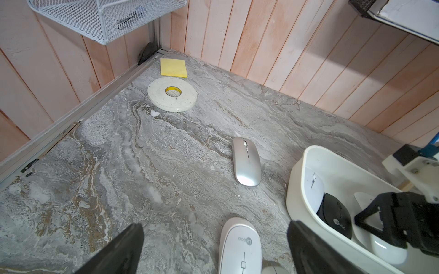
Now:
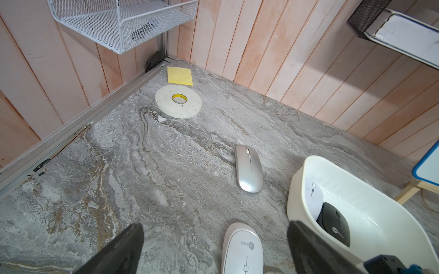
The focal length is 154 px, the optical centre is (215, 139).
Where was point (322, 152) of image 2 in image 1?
[323, 141]
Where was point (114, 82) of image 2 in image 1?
[105, 77]
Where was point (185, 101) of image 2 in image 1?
[179, 93]
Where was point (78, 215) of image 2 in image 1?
[68, 215]
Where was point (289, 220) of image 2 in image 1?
[288, 213]
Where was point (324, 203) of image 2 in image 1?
[324, 194]
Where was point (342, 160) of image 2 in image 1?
[344, 149]
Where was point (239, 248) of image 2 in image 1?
[236, 244]
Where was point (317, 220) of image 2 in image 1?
[317, 213]
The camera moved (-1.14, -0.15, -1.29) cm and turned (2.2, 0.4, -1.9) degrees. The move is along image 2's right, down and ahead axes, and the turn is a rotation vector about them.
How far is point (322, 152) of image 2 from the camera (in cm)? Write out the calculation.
Same point in image 1: (323, 141)
Lens distortion: small
With the camera's turn undone = (323, 141) rotated by (-2.2, -0.4, 1.9) degrees = (321, 150)
Shift in y = 150 - 152 = -2 px, too small to triangulate
Estimated depth ≈ 44.9 cm
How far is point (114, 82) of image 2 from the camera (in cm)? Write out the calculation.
Same point in image 1: (105, 77)
Lens distortion: small
With the camera's turn undone = (105, 77) rotated by (-2.2, -0.4, 1.9) degrees = (107, 80)
Shift in x = 107 - 114 = -7 px, too small to triangulate
Estimated depth ≈ 44.0 cm
